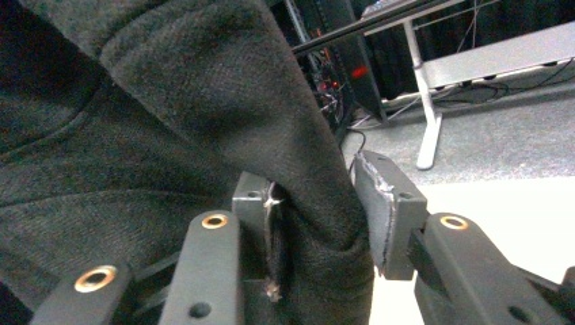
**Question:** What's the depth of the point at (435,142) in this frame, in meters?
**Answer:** 1.60 metres from the camera.

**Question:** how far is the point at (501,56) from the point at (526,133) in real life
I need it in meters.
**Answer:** My estimate is 0.40 metres.

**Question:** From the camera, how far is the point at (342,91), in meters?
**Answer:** 2.16 metres from the camera.

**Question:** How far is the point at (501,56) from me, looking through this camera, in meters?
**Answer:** Depth: 1.43 metres.

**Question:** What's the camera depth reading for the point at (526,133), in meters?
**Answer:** 1.40 metres, roughly.

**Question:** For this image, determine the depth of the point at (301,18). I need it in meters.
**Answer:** Somewhere near 2.05 metres.

